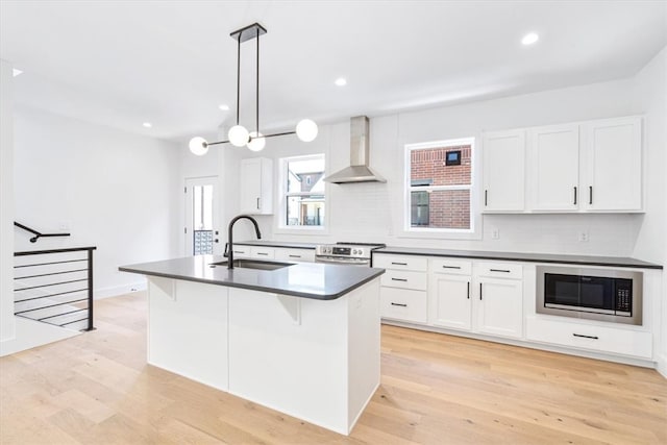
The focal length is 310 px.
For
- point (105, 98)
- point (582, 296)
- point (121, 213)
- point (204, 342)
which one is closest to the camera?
point (204, 342)

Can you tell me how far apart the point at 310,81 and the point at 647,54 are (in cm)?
314

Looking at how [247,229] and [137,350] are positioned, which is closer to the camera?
[137,350]

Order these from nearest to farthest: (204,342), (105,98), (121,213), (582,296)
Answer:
(204,342) < (582,296) < (105,98) < (121,213)

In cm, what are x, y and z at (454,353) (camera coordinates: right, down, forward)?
(119, 129, 302)

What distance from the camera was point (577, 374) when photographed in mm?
2627

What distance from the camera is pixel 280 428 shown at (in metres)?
1.92

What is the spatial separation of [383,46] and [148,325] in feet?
10.5

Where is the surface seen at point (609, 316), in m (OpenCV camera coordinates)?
(2.51, 0.85, 2.81)

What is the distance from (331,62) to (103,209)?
14.7 feet

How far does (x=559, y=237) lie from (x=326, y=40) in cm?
323

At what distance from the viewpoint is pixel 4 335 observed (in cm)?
295

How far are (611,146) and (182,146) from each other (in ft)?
21.7

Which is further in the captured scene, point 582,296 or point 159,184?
point 159,184

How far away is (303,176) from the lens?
5.29 m

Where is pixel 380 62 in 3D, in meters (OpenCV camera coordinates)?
(0.45, -1.53, 2.94)

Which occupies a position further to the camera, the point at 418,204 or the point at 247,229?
the point at 247,229

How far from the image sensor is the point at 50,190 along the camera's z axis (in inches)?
173

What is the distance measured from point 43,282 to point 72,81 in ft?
9.33

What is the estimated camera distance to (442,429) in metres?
1.92

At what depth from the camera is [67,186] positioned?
4.58 m

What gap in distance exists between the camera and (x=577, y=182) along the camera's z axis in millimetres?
3148

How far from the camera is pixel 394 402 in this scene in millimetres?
2191
